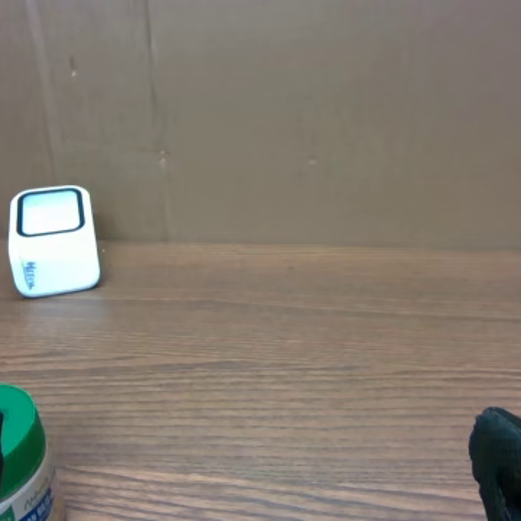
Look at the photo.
whats the distance gripper tips -> the jar Answer: 19.3 cm
